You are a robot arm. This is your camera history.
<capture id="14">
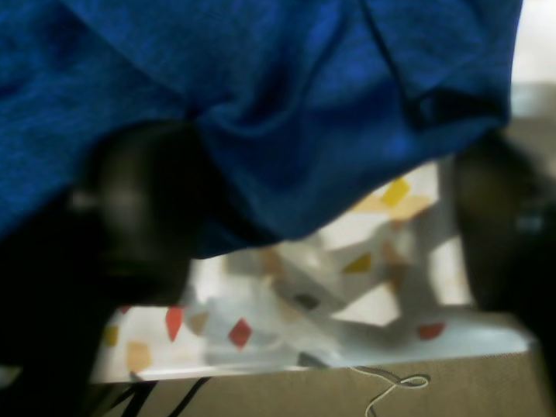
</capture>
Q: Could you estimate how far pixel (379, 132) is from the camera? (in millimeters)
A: Approximately 89 millimeters.
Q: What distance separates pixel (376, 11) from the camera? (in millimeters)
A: Approximately 80 millimeters.
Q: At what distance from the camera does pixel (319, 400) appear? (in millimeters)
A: Approximately 1193 millimeters.
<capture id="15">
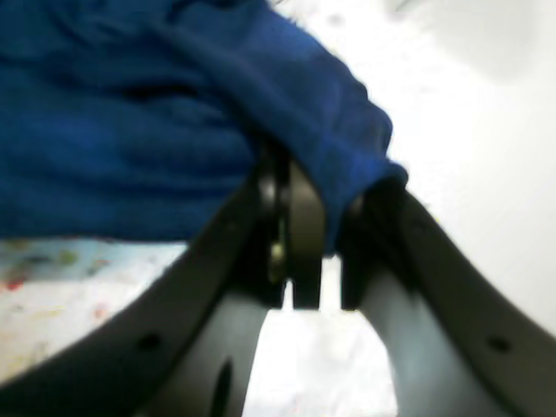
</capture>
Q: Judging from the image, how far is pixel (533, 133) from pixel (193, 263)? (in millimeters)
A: Approximately 470 millimeters.
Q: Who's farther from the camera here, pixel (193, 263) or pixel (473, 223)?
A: Pixel (473, 223).
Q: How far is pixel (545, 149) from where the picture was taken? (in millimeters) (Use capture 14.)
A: Approximately 89 millimeters.
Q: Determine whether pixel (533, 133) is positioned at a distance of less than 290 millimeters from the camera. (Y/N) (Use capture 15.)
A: N.
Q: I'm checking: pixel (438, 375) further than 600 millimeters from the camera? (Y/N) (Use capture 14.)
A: Y.
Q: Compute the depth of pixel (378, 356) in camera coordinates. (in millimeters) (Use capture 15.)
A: Approximately 412 millimeters.
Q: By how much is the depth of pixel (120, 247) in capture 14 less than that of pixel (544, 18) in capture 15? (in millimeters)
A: 351 millimeters.
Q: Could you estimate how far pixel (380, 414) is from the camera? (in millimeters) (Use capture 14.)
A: Approximately 1141 millimeters.
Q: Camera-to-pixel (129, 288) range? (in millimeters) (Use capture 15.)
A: Approximately 375 millimeters.
